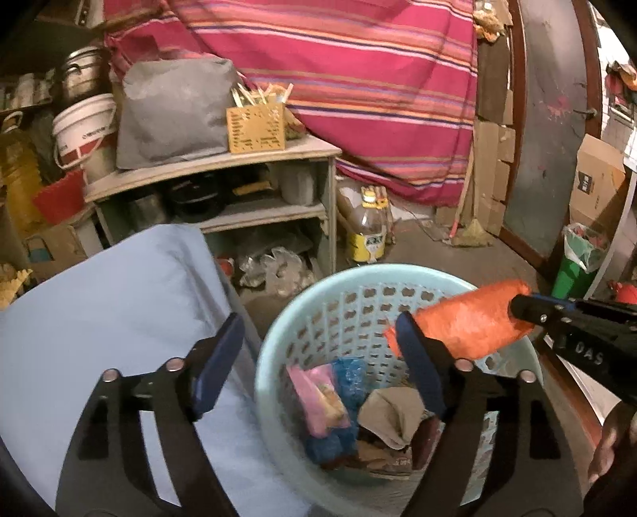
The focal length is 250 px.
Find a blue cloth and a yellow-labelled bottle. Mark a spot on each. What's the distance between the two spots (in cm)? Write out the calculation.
Blue cloth: at (133, 308), depth ≈ 22.6 cm
Yellow-labelled bottle: at (366, 245), depth ≈ 99.4 cm
Offset across the image ≈ 42.5 cm
Depth offset = 99.4 − 22.6 = 76.8 cm
Straight-line distance = √(offset across the image² + depth offset²) = √(42.5² + 76.8²) = 87.8 cm
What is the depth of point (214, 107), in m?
0.550
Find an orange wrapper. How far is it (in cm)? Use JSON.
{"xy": [474, 323], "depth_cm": 14.8}
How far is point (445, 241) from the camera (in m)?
1.256
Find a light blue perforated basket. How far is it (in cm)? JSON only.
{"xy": [341, 316], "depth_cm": 26.7}
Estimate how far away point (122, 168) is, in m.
0.646
